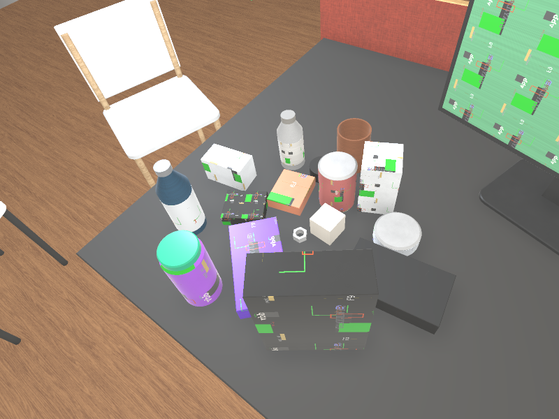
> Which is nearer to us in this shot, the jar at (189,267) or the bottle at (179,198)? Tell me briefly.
The jar is the nearer one.
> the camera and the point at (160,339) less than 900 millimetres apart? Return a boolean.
false
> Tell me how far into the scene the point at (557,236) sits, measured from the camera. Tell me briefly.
About 662 millimetres from the camera.
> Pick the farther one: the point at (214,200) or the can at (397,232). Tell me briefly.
That would be the point at (214,200).
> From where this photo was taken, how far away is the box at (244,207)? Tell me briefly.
Somewhere near 757 millimetres.
